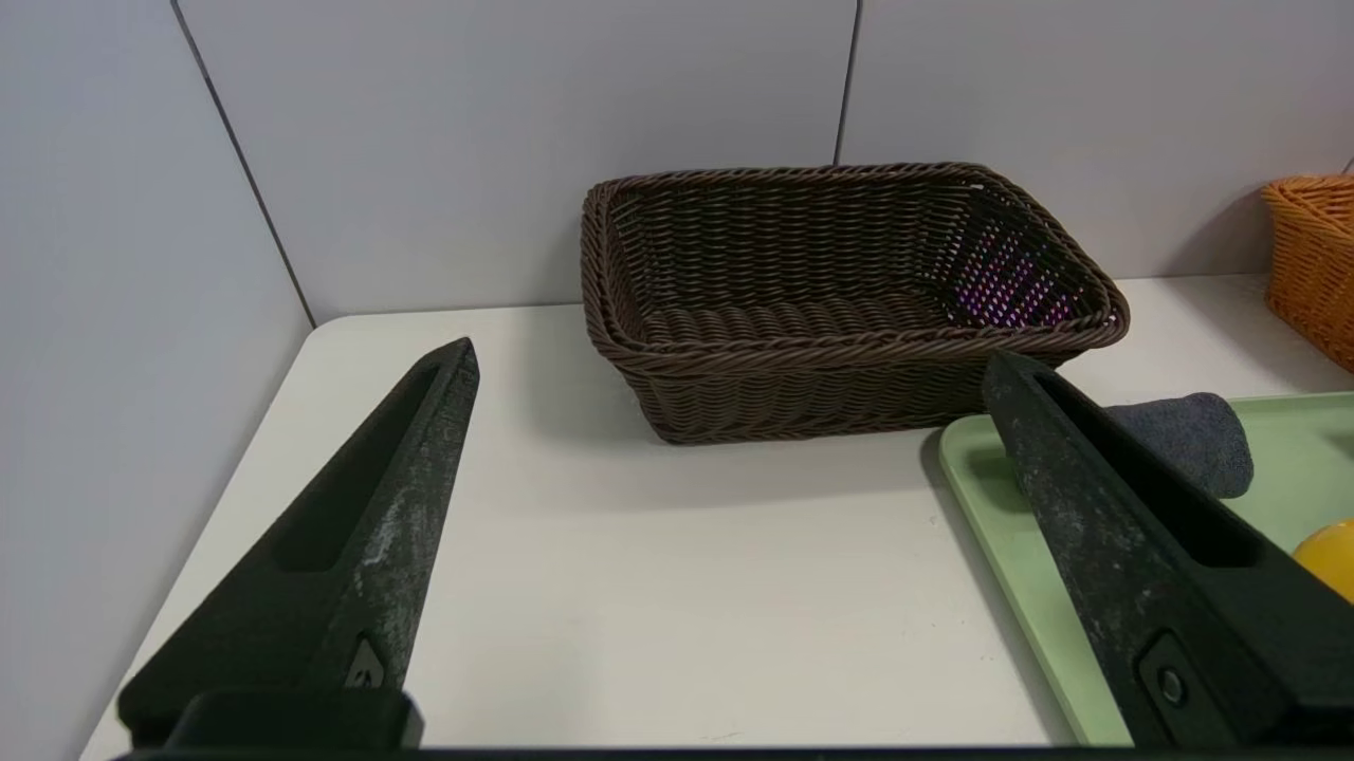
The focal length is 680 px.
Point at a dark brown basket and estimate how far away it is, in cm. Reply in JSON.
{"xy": [806, 294], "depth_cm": 52.3}
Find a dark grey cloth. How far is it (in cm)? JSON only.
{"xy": [1187, 429], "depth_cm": 36.5}
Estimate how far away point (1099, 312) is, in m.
0.36
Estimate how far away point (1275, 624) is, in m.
0.07
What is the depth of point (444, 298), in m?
0.53
